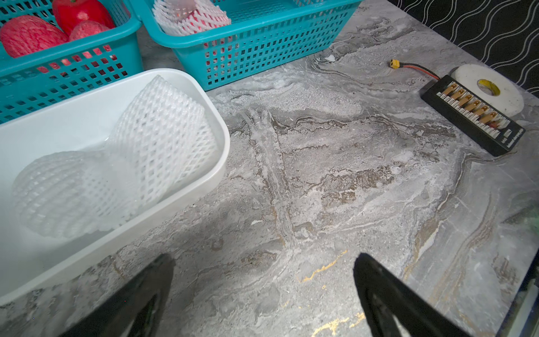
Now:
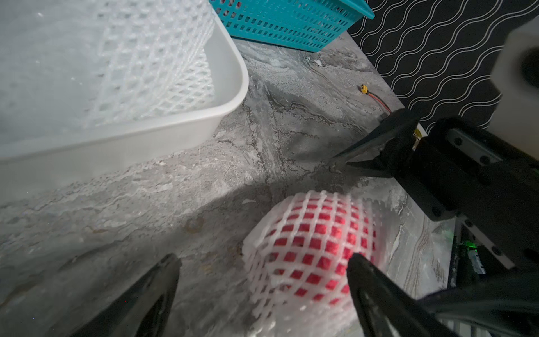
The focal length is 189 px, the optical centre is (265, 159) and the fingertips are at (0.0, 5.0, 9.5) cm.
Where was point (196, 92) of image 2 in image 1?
[205, 152]
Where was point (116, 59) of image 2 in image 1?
[148, 165]
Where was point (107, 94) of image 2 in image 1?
[149, 184]
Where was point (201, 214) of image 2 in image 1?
[222, 237]
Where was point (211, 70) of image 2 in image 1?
[212, 133]
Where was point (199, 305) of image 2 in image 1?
[223, 297]
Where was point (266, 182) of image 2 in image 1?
[271, 203]
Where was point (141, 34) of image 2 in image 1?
[157, 145]
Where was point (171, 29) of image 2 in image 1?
[173, 132]
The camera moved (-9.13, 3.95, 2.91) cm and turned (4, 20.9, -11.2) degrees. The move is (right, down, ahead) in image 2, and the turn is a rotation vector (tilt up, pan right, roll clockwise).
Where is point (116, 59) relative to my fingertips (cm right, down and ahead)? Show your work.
Match in image 1: (148, 165)
Lens distortion: small
Without the rotation = (148, 165) rotated by (-4, -20.9, 11.2) degrees = (18, 143)
Disparity in x = 18 − 116 = -98 px
Pixels from centre = 18 − 265 = -247 px
Depth = (focal length × move right − pixels from centre × move ahead) ÷ disparity = (189 × (-9.13) − (-247) × 2.91) ÷ (-98) = (-1725.57 − (-718.77)) ÷ (-98) = -1006.8 ÷ (-98) = 10.3 cm
Right of the camera ≈ -8.2 cm
Down from the camera ≈ -5.1 cm
Offset = (right, down, depth) − fingertips = (-8.2, -5.1, 10.3) − (0.0, 5.0, 9.5) = (-8.2, -10.1, 0.8) cm
Between the fingers? no
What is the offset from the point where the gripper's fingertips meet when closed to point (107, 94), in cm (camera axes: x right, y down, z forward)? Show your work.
Match in image 1: (149, 184)
Lens distortion: small
Without the rotation = (149, 184) rotated by (-4, -20.9, 11.2) degrees = (11, 169)
Disparity in x = 11 − 107 = -96 px
Pixels from centre = 11 − 265 = -254 px
Depth = (focal length × move right − pixels from centre × move ahead) ÷ disparity = (189 × (-9.13) − (-254) × 2.91) ÷ (-96) = (-1725.57 − (-739.14)) ÷ (-96) = -986.43 ÷ (-96) = 10.3 cm
Right of the camera ≈ -8.7 cm
Down from the camera ≈ -3.3 cm
Offset = (right, down, depth) − fingertips = (-8.7, -3.3, 10.3) − (0.0, 5.0, 9.5) = (-8.7, -8.3, 0.8) cm
Between the fingers? no
